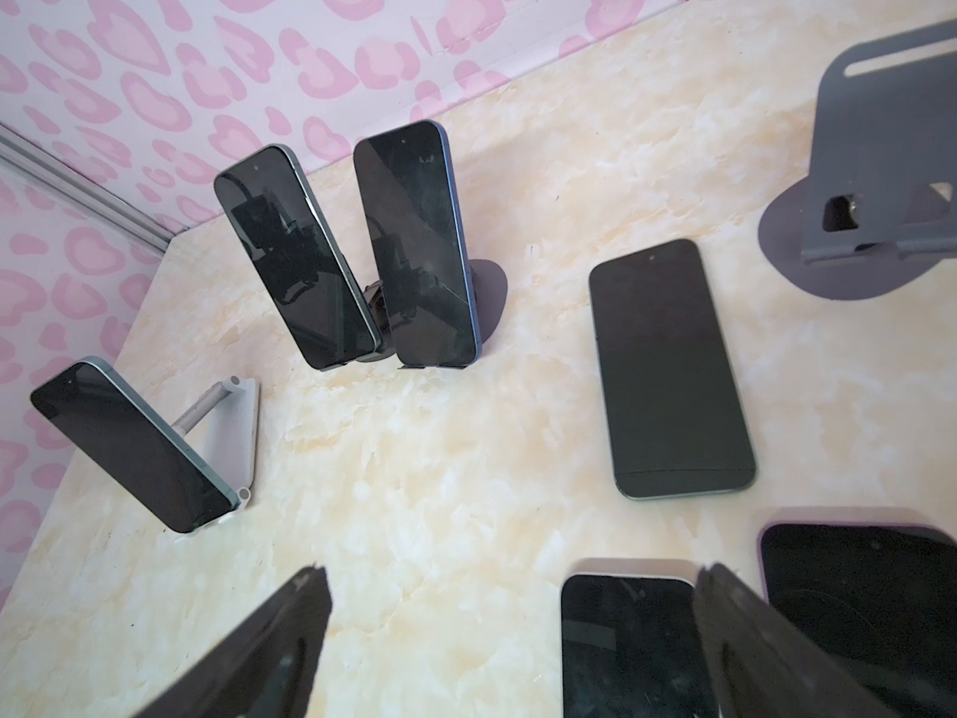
### If x were measured leftward from the right edge, which of the dark phone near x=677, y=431 and the image centre would have the higher x, the centre or the object?
A. the centre
B. the object
A

### Which way does the dark phone travel if it's shoved outward, away from the photo's middle, left or right?
A. left
B. right
B

